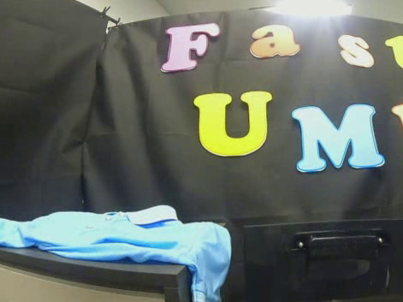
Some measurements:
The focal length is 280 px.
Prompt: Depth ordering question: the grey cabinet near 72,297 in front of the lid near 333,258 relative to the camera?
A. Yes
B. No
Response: A.

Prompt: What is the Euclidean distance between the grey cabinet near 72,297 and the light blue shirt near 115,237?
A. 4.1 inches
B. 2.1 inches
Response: A.

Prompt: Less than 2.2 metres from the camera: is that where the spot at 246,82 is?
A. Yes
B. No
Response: A.

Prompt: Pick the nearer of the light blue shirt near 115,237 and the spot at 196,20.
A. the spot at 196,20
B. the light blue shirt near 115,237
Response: B.

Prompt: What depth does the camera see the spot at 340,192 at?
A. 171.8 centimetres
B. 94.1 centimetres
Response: B.

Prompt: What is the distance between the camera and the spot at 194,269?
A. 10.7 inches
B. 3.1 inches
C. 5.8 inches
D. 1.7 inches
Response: A.

